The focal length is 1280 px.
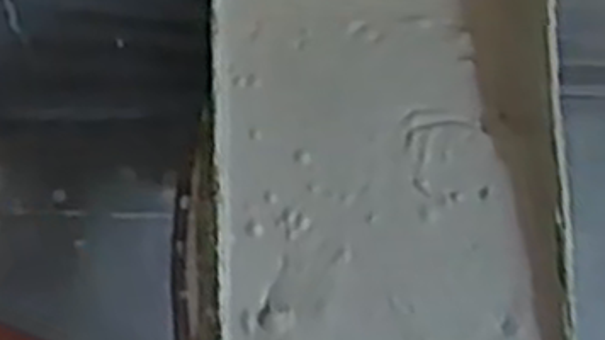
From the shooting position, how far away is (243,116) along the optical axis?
3.347 feet

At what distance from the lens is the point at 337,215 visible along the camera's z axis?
1013 mm

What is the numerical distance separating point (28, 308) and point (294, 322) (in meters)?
0.56

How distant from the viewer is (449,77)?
1.06 m

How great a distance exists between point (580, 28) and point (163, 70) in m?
0.41

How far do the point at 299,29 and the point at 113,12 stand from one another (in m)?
0.17

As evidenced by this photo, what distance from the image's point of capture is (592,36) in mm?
1269

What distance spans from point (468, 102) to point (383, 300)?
0.18 m

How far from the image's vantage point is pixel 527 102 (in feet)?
3.35

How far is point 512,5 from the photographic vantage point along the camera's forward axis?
101.9cm

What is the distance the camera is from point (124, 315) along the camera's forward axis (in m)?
1.48

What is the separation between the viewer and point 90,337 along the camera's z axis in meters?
1.47

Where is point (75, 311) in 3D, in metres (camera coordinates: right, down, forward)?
(-0.262, 0.164, 1.468)

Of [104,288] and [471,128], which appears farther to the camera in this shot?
[104,288]

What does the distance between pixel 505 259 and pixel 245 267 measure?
0.658ft

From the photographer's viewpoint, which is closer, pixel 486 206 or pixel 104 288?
pixel 486 206

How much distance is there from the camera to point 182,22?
43.68 inches

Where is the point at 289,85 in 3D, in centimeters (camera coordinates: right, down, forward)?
(-1.0, -6.8, 103.2)

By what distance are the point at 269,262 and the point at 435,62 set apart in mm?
218

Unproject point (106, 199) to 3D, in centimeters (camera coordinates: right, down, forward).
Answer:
(-22.8, 3.5, 147.5)
